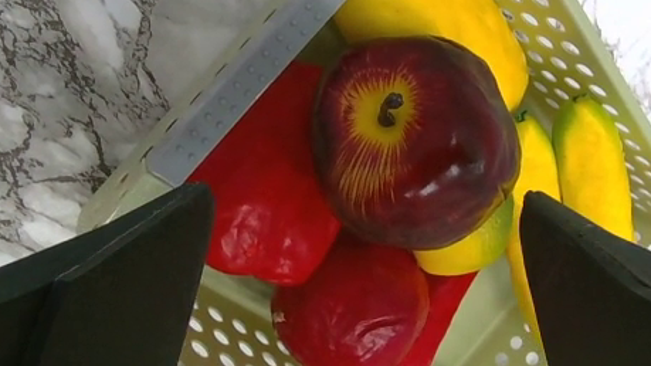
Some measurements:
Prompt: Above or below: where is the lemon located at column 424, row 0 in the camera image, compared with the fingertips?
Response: Above.

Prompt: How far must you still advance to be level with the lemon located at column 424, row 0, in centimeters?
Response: Roughly 9.4 centimetres.

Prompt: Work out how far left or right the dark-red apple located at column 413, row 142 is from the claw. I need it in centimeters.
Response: 1.5 centimetres right.

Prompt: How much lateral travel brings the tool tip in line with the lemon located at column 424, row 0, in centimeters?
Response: 2.1 centimetres right.

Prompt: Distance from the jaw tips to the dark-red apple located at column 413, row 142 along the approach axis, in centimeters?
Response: Roughly 2.1 centimetres.

